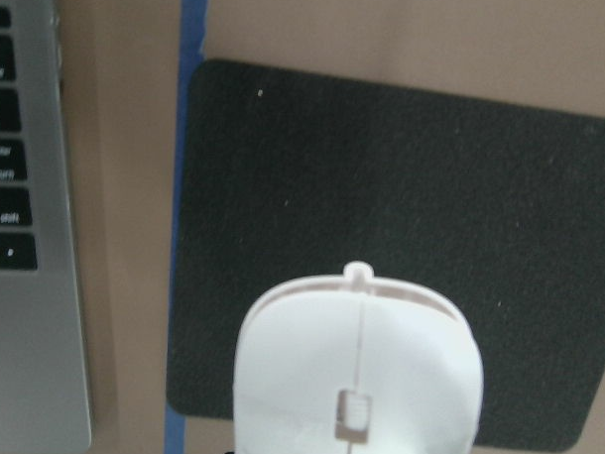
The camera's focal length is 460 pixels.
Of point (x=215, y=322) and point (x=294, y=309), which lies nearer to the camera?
Point (x=294, y=309).
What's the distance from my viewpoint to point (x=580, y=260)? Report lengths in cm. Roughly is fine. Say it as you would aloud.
Twenty-one centimetres.
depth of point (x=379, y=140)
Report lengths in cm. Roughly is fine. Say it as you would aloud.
Nineteen centimetres.
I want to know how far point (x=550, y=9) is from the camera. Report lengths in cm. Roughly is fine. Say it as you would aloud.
Eighteen centimetres.
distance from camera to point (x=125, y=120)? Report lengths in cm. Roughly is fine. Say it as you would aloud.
Nineteen centimetres.
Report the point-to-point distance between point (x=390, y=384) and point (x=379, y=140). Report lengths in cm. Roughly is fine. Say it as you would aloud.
Ten centimetres.
